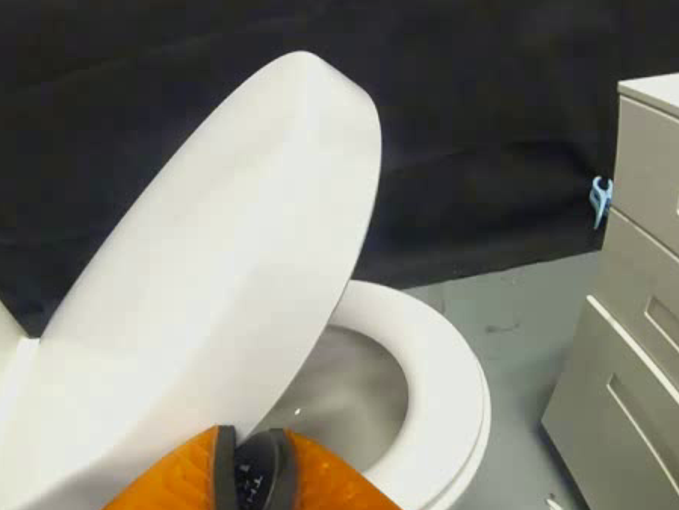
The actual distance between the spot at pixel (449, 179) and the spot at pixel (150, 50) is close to 649 millimetres.
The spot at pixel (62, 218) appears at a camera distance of 894 millimetres.
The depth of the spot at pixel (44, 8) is 640 millimetres.
